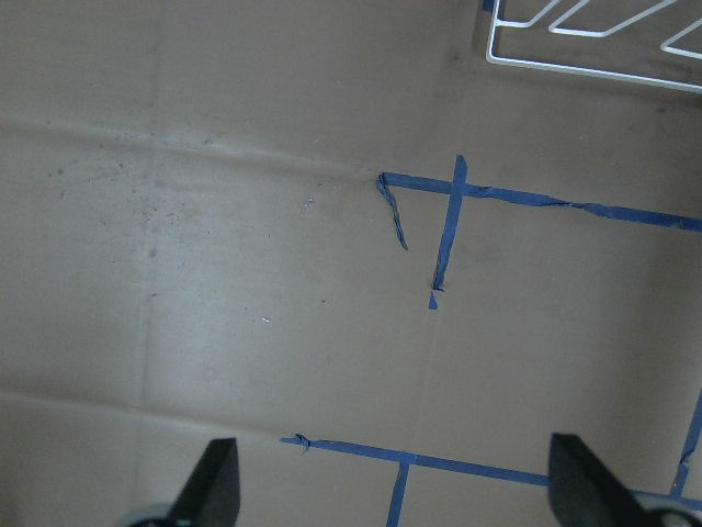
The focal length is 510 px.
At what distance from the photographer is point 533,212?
1.349 ft

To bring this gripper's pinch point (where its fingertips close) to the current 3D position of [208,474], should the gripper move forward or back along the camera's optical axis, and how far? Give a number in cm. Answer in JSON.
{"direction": "back", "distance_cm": 3.7}

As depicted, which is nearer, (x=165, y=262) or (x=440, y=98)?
(x=440, y=98)

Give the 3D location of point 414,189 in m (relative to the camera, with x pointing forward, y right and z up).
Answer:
(0.413, 0.046, 0.058)

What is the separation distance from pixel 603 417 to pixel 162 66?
472 millimetres

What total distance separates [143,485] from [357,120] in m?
0.388

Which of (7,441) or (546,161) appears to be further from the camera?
(7,441)

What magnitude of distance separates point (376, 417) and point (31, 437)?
1.064 ft

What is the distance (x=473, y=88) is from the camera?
1.301 feet

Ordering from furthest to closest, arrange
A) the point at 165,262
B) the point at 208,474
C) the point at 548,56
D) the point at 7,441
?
the point at 7,441 → the point at 165,262 → the point at 548,56 → the point at 208,474

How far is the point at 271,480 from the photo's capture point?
1.534 ft

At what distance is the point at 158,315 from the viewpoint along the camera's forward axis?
1.455 ft

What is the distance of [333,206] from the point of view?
1.374 feet

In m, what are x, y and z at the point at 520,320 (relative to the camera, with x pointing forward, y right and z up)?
(0.428, 0.138, -0.050)

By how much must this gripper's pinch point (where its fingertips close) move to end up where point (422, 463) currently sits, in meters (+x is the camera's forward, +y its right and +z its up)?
(0.296, 0.048, -0.123)

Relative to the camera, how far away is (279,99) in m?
0.405

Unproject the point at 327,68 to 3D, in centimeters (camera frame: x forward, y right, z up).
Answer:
(39.9, -2.3, 15.1)

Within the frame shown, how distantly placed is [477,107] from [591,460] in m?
0.323

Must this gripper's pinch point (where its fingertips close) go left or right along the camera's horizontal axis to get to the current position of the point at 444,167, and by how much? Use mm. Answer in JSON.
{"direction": "right", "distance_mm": 60}

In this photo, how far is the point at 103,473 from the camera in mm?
475

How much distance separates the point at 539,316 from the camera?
0.426m

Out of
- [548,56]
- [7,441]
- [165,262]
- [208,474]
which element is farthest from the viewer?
[7,441]

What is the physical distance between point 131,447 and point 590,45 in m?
0.520

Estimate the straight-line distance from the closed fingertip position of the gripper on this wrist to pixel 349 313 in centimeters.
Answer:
27.6

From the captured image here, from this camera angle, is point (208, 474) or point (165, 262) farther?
point (165, 262)

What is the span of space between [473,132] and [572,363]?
213 mm

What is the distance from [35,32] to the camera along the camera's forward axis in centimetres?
40.5
